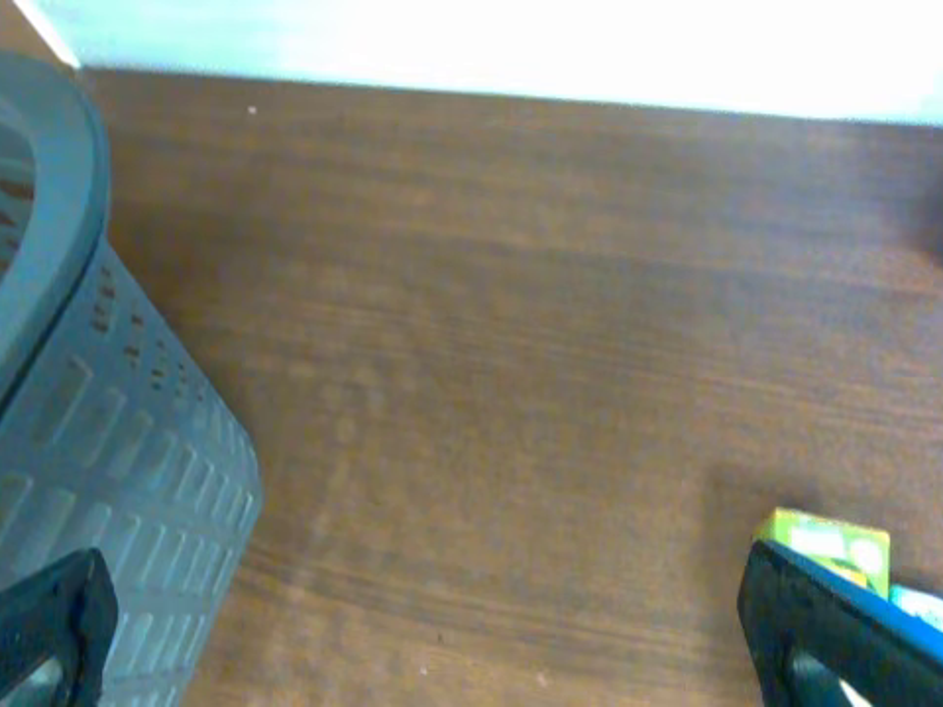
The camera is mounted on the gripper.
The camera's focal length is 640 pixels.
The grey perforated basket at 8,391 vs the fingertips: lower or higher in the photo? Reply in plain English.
In the photo, the grey perforated basket at 8,391 appears higher than the fingertips.
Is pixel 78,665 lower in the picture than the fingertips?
Yes.
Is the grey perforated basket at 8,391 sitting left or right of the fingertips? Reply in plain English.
Left.
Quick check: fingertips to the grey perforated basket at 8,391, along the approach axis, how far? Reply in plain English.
Approximately 5.9 centimeters.
